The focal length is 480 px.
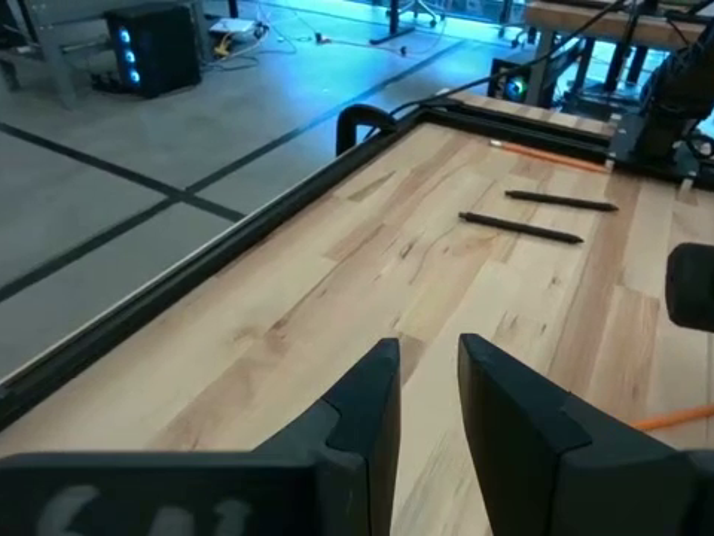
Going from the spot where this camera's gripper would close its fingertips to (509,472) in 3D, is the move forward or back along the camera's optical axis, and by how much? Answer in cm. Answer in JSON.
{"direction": "back", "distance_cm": 3.6}

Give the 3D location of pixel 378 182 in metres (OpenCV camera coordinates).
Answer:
(0.030, -0.115, 0.653)

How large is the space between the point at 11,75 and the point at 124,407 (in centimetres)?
390.5

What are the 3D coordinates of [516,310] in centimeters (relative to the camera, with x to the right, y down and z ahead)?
(15.4, 4.1, 45.5)

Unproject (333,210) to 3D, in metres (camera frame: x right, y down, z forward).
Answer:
(-0.027, -0.070, 0.591)

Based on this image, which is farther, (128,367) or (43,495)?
(128,367)

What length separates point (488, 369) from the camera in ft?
0.28

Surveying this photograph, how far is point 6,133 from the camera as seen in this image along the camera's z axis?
280.1cm

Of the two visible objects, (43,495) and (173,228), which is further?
(173,228)

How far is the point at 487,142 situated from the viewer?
0.77 metres

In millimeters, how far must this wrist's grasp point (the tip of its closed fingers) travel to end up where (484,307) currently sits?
364

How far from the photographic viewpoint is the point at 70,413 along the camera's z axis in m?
0.36

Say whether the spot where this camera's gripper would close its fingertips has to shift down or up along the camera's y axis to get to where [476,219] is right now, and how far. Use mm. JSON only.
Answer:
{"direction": "up", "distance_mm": 78}

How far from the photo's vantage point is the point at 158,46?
3184mm

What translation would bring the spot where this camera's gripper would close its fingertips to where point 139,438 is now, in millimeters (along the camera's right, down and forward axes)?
(-169, 100, 236)

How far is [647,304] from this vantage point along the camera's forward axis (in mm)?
463

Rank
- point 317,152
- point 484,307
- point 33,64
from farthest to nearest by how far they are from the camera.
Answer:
1. point 33,64
2. point 317,152
3. point 484,307

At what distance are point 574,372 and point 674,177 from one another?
431 mm

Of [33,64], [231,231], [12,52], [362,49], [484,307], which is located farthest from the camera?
[362,49]

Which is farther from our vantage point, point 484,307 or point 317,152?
point 317,152

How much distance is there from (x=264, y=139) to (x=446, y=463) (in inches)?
105.65

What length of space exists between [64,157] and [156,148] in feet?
1.48

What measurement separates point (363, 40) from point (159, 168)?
2863 mm

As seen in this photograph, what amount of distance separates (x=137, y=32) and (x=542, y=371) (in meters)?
3.42

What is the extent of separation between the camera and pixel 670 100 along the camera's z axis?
0.62 metres

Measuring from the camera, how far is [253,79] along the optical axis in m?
3.61

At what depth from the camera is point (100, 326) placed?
0.41 metres
